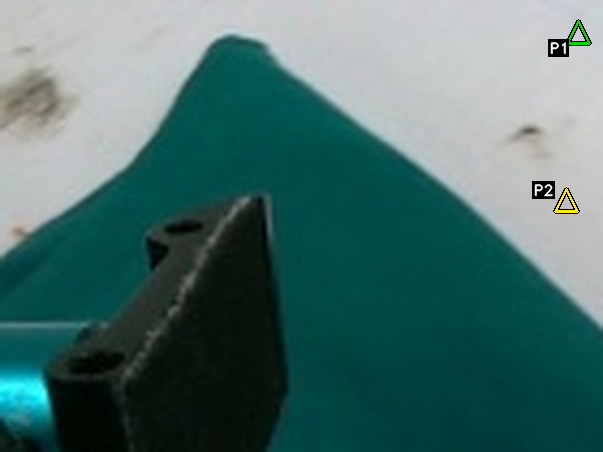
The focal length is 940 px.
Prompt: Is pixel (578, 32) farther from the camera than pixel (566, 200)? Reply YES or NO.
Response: YES

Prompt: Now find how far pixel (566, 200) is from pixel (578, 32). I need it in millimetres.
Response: 60 mm

